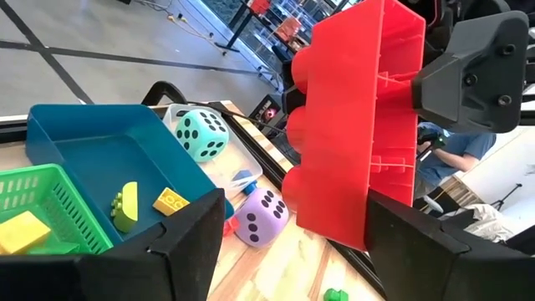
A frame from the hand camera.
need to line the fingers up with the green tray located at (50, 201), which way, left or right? Left, no doubt.
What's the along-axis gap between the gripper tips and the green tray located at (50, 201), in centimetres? Around 17.3 centimetres to go.
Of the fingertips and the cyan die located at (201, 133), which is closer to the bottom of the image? The fingertips are nearer the bottom of the image than the cyan die located at (201, 133).
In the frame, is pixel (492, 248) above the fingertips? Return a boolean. False.
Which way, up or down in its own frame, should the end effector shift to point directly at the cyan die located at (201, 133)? Move the gripper down.
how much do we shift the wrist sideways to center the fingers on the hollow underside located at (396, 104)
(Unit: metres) From here, 0.054 metres right.
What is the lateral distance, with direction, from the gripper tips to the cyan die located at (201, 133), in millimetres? Best guess: 143 millimetres left.
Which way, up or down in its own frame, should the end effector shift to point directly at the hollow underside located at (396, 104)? You'd move up.
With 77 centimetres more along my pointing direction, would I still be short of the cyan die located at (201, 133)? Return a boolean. false
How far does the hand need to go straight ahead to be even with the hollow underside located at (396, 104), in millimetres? 39 millimetres forward.
